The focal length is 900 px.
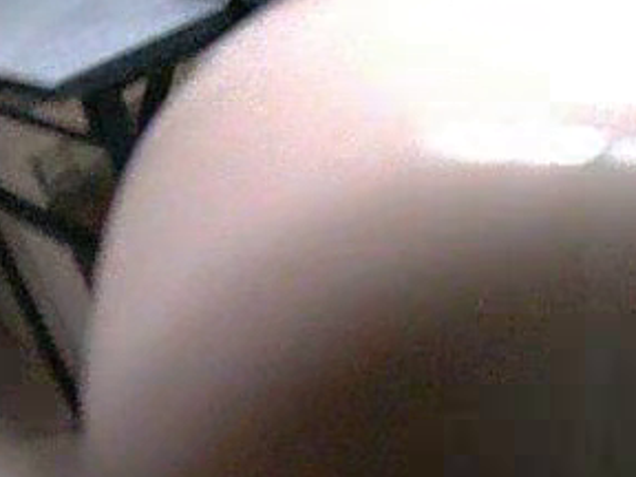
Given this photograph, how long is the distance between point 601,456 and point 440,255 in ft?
0.053

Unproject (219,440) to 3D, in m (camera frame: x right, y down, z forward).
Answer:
(-0.007, 0.014, 0.061)

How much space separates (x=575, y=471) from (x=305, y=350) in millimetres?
19

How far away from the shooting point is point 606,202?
5.7 centimetres

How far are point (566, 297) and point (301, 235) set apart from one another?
0.68 inches

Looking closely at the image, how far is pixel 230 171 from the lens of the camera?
0.067 meters

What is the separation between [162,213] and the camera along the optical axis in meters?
0.071

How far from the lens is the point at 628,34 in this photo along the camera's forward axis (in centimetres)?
6.5

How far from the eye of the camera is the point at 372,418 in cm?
5.6

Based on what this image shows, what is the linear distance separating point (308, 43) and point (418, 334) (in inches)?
1.05

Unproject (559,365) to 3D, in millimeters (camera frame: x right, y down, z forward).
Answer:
(15, 8, 56)

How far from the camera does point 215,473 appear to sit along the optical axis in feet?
0.201

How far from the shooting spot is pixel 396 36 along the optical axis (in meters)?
0.068

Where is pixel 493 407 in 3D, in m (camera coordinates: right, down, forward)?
(0.011, 0.011, 0.055)

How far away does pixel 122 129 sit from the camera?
27.92 inches

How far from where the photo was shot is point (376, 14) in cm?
7.0
